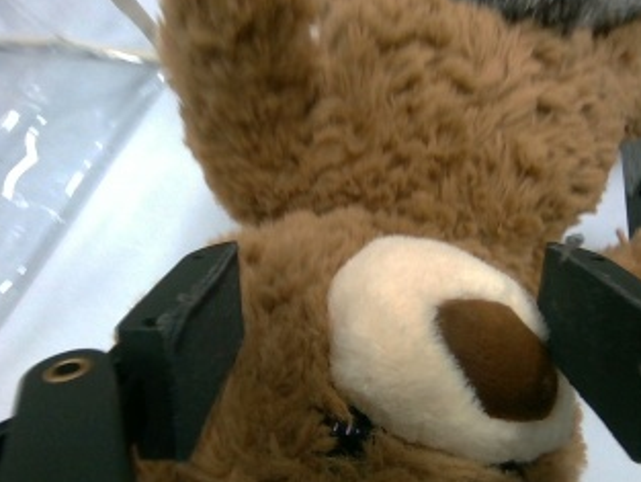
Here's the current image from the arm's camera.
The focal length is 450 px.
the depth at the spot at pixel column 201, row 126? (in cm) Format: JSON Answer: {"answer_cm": 16.1}
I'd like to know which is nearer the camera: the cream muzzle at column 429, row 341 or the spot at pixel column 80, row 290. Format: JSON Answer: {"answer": "cream muzzle at column 429, row 341"}
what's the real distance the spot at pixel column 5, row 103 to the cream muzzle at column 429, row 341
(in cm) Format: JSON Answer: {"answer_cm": 36.4}
